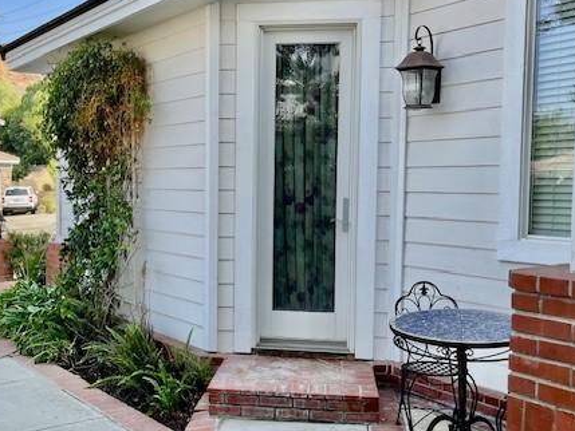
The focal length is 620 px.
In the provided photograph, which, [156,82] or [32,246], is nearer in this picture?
[156,82]

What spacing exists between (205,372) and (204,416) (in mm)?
565

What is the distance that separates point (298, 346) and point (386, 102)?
1.89m

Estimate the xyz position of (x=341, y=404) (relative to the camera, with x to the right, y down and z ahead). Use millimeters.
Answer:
(317, 1135, 3722)

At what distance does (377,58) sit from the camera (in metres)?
4.34

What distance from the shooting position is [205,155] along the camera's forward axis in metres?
4.68

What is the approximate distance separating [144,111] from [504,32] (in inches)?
113

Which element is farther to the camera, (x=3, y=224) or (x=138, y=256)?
(x=3, y=224)

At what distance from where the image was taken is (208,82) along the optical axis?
15.1 ft

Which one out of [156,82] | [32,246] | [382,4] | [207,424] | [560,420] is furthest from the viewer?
[32,246]

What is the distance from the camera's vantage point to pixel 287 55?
460 cm

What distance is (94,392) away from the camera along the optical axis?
4.23 metres

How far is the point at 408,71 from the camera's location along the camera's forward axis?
3995 millimetres

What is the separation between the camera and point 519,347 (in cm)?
208

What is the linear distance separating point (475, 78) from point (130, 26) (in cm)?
295

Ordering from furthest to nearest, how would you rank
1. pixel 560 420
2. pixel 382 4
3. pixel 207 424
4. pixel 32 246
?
1. pixel 32 246
2. pixel 382 4
3. pixel 207 424
4. pixel 560 420

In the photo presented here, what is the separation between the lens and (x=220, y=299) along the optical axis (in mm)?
4679

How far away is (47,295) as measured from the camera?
611 cm

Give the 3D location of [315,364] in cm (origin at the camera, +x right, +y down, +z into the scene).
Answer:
(19, 104, 431)

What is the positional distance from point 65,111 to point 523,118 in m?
3.77

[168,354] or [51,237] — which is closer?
[168,354]

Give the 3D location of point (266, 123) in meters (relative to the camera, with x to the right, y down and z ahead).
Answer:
(-0.16, -0.69, 4.63)

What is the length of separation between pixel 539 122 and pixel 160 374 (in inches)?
113
